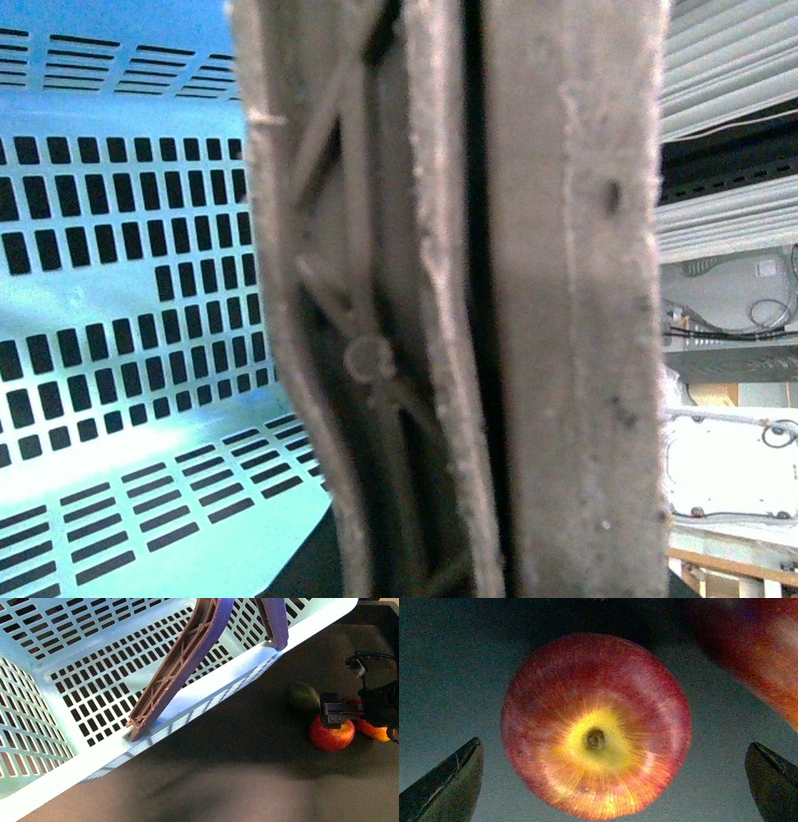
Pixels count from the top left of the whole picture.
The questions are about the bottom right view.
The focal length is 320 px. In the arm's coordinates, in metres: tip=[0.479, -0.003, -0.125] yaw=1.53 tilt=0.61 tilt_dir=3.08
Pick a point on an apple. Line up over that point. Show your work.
Apple: at (595, 724)
Spot straight below the gripper: (608, 745)
Offset right in the picture ≈ -0.005 m
Offset up in the picture ≈ 0.008 m
Picture right, in the arm's axes = (cos(yaw), sin(yaw)) = (cos(1.53), sin(1.53)) = (0.041, 0.999)
Picture up, in the arm's axes = (-sin(yaw), cos(yaw)) = (-0.999, 0.041)
Move = offset right × picture right + offset up × picture up = -0.005 × (0.041, 0.999) + 0.008 × (-0.999, 0.041) = (-0.008, -0.005) m
Target = tip + move = (0.479, -0.003) + (-0.008, -0.005) = (0.471, -0.008) m
Length of the move = √((-0.008)² + (-0.005)²) = 0.009 m
Lined up already (within 0.02 m)? 0.009 < 0.02, so yes
